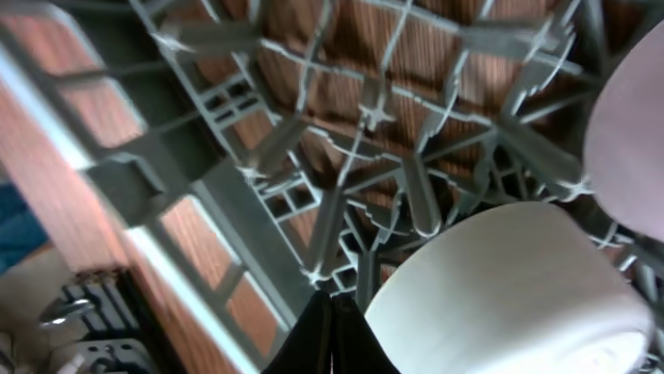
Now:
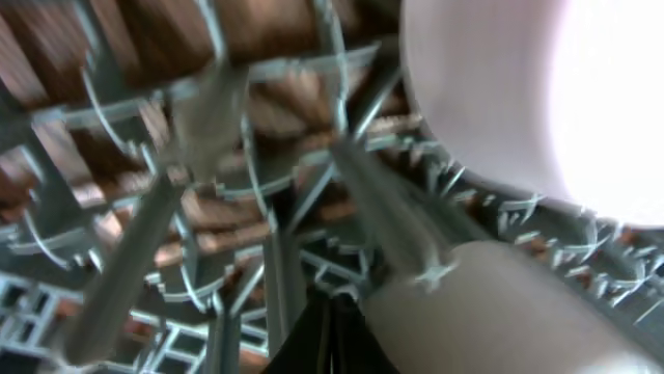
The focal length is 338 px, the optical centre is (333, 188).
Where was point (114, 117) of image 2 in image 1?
[367, 78]
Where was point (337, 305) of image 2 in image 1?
on the gripper
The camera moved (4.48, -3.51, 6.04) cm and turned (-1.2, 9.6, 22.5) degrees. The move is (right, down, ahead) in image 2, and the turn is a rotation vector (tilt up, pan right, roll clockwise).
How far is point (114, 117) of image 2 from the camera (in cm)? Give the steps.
Match in image 1: (367, 78)
Lens distortion: small
Without the rotation = (367, 78) rotated by (1.2, -9.6, -22.5) degrees = (265, 76)
Parallax in x = 265 - 114 = 151 px
Pixels from centre = 265 - 333 = -68 px
Depth = (focal length * move right - pixels from centre * move ahead) / parallax = (338 * 4.48 - (-68) * 6.04) / 151 = (1514.24 - (-410.72)) / 151 = 1924.96 / 151 = 12.7 cm
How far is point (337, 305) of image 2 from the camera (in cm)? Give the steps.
Match in image 1: it moves with the camera, so can't triangulate
Estimated depth ~ 8.2 cm
